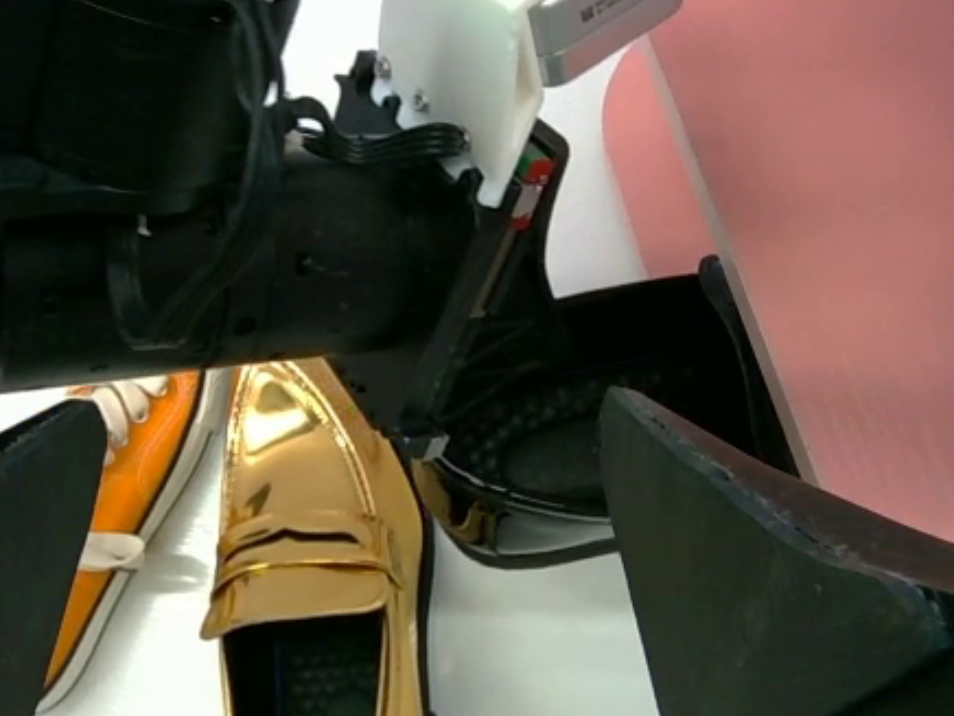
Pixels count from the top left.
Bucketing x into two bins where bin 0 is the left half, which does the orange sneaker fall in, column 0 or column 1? Column 0.
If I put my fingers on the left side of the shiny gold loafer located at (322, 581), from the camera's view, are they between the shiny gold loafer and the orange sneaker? Yes.
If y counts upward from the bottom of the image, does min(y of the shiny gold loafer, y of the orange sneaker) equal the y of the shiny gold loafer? Yes.
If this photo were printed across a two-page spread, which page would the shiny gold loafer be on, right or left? Left.
